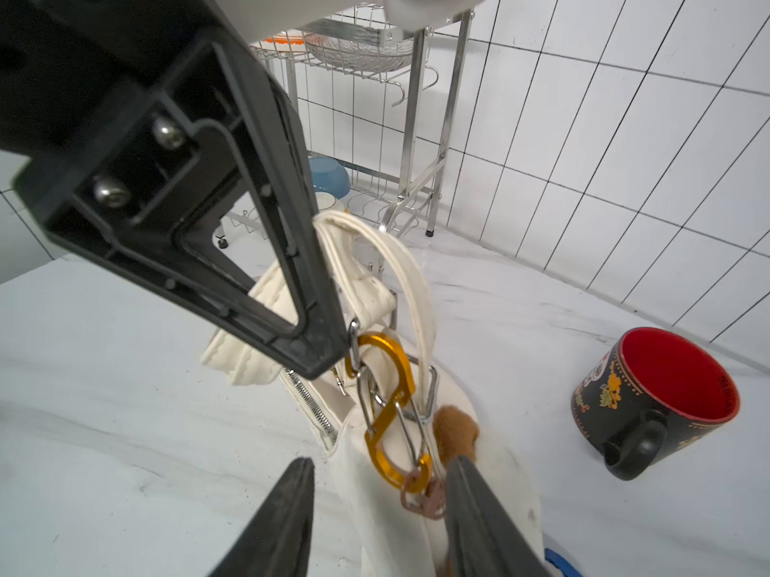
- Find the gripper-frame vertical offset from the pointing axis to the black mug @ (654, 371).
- Down by 15.3 centimetres.
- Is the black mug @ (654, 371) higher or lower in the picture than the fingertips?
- Higher.
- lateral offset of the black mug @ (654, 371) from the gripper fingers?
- Right by 30.9 centimetres.
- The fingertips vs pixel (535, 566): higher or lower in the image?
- Higher.
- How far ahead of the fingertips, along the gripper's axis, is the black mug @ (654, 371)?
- Approximately 22.8 centimetres.
